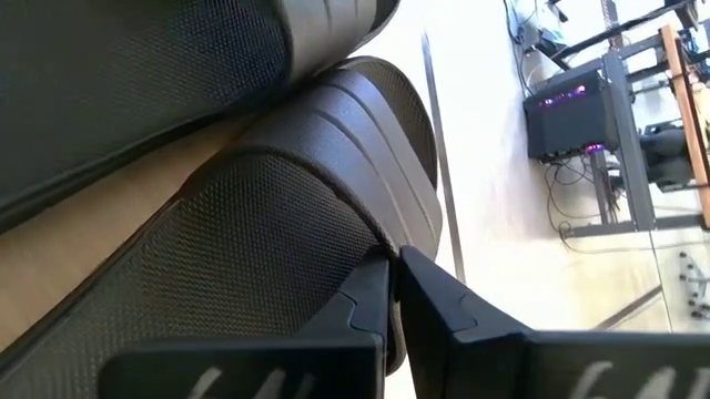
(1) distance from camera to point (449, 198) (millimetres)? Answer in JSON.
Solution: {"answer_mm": 1877}
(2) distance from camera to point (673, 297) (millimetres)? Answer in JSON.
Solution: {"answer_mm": 3772}
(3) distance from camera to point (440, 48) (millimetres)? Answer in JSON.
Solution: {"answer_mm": 2087}
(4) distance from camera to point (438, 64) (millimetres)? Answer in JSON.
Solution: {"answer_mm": 2040}
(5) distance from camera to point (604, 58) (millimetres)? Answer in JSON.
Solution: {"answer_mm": 2528}
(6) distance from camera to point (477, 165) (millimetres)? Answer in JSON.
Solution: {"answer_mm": 2115}
